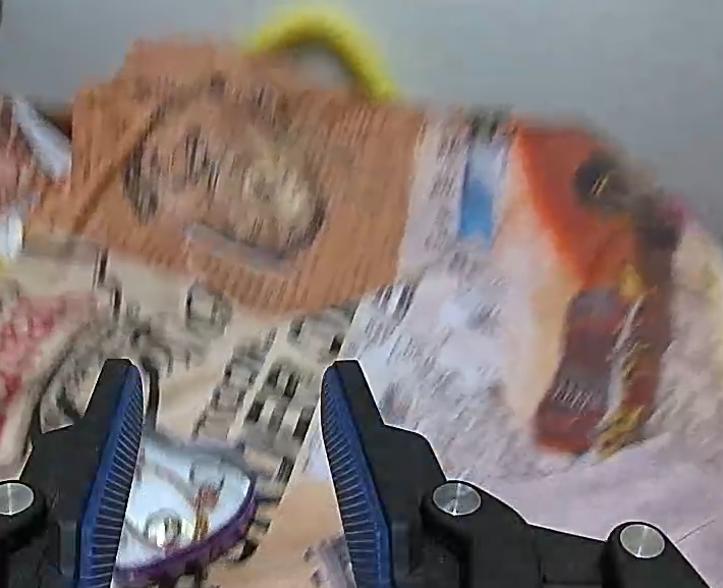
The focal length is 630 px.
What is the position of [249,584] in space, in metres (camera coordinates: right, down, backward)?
(-0.049, 0.147, -0.290)

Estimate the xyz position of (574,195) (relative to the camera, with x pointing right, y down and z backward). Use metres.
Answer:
(0.252, -0.107, -0.699)

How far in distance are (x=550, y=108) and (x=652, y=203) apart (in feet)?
2.559

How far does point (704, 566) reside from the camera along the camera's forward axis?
1.101ft

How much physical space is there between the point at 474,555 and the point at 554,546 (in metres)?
0.015

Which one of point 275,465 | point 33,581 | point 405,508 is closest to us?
point 33,581

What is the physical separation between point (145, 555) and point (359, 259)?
1.329 feet

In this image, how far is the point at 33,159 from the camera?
894 millimetres

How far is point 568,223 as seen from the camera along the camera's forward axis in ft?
2.211

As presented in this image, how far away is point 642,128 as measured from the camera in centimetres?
137.7

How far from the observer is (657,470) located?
401 millimetres

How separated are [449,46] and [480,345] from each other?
1.024m

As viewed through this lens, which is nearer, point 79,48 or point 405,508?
point 405,508

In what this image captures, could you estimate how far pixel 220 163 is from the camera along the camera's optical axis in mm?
616

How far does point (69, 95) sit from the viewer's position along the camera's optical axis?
4.993 ft

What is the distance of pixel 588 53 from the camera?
50.66 inches

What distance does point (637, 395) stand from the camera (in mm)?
500

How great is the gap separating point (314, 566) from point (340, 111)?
0.594m

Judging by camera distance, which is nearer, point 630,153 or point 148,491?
point 148,491

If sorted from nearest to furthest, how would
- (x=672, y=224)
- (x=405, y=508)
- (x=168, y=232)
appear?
(x=405, y=508) → (x=168, y=232) → (x=672, y=224)

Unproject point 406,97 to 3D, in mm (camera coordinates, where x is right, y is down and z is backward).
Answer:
(116, -452, -1423)

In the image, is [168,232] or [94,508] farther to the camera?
[168,232]

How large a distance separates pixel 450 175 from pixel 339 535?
527mm
